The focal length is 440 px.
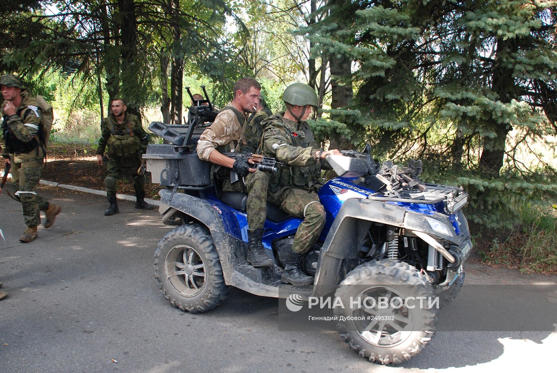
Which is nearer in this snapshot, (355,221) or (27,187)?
(355,221)

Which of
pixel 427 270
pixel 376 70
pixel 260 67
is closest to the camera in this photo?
pixel 427 270

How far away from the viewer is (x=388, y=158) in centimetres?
632

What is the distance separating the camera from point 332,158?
132 inches

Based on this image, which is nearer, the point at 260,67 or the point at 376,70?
the point at 376,70

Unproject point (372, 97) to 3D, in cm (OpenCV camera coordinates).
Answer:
(129, -121, 596)

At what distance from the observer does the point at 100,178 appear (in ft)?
33.4

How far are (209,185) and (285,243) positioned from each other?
3.08 feet

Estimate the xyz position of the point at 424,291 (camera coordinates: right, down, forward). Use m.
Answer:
(1.02, 0.74, 3.05)

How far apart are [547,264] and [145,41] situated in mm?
8149

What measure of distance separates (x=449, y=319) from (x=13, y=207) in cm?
742

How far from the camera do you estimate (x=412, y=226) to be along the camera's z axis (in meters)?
3.10

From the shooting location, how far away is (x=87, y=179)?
33.3 feet

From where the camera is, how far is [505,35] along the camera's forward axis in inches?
195

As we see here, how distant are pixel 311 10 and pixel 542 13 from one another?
7012 millimetres

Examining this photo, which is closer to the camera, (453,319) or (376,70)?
(453,319)

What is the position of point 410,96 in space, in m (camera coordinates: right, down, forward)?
(1.78, -1.21, 5.86)

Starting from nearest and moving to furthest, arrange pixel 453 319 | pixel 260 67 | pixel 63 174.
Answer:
pixel 453 319 → pixel 63 174 → pixel 260 67

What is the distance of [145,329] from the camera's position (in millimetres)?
3730

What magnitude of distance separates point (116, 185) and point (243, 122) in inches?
164

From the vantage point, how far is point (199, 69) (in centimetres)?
840

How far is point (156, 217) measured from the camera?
7461mm

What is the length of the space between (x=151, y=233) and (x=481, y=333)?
4650 millimetres
